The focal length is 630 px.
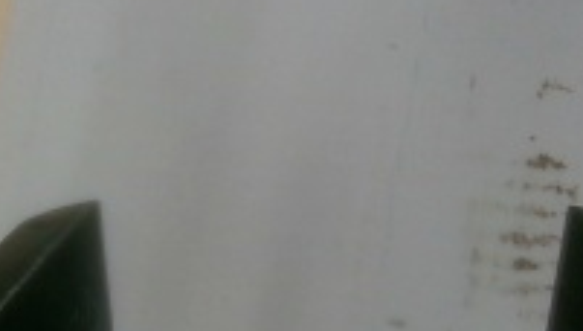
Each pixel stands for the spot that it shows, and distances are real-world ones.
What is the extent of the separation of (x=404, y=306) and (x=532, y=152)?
0.087 metres

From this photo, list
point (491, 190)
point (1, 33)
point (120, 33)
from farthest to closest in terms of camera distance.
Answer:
1. point (1, 33)
2. point (120, 33)
3. point (491, 190)

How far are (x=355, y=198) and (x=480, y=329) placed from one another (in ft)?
0.259

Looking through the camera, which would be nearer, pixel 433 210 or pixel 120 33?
pixel 433 210

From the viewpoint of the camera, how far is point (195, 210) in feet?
0.963

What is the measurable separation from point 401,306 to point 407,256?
22 mm

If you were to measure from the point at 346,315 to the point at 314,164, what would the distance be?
0.229 feet

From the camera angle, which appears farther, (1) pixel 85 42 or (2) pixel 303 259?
(1) pixel 85 42

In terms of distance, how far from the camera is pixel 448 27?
0.292 m

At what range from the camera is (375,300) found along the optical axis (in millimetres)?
279

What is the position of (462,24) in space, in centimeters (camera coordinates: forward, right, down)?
(29.1, 7.6, -6.2)

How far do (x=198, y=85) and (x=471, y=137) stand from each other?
5.01 inches

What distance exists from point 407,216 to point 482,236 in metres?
0.034

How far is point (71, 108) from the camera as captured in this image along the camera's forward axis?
0.307 m

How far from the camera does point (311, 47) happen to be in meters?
0.297

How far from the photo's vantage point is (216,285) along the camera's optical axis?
0.288 meters

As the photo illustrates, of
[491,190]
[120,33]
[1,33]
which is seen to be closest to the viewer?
[491,190]

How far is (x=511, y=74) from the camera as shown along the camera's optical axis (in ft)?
0.938

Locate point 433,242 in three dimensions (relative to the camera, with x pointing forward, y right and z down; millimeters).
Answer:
(280, 63, 35)

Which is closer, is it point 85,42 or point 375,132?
point 375,132

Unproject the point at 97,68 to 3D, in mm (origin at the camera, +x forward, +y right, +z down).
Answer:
(308, -95, -47)

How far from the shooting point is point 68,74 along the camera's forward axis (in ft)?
1.015

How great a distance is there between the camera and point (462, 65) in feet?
0.948
